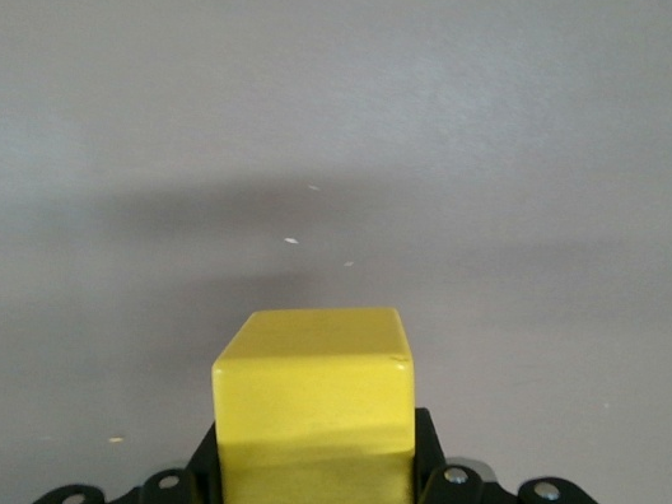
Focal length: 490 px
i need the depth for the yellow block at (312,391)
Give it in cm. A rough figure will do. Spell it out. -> twelve centimetres
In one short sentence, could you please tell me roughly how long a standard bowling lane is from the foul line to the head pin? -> It is 60 feet, or about 18.3 metres, long.
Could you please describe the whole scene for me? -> A bright, glossy object with a flat top and rounded edges sits between the black parts of a gripper at the bottom of the view. Behind it is a plain grey surface with soft shadows and a few tiny pale specks.
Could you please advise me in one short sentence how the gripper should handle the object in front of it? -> Close the fingers evenly on its opposite sides and hold it firmly, as its smooth surface could slip.
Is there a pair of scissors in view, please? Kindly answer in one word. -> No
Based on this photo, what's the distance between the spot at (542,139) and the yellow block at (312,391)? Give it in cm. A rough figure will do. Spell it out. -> twenty-two centimetres
